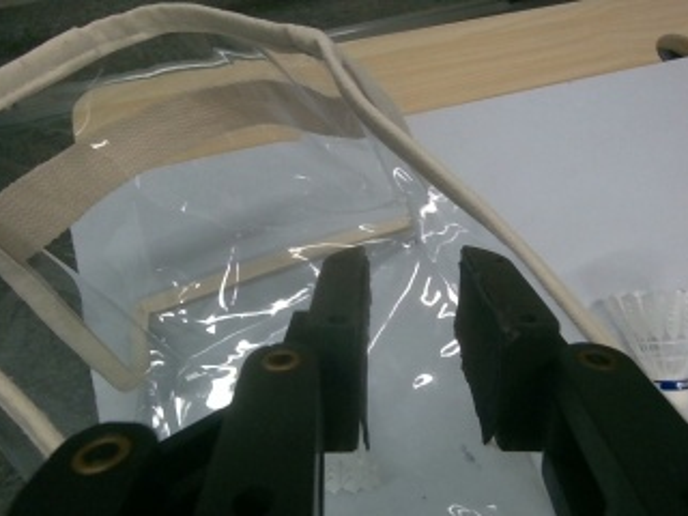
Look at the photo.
distance from camera to the point at (439, 41)?
A) 705 mm
B) 420 mm

B

In three-dimensional space, how far apart are the point at (364, 190) and the point at (291, 284)?
A) 54 mm
B) 87 mm
C) 223 mm
D) 139 mm

B

Estimate how far from the lens the point at (538, 31) is.
A) 1459 mm
B) 433 mm
C) 795 mm
D) 236 mm

B

distance from camera to the point at (263, 183)?
A) 655 mm
B) 336 mm

B

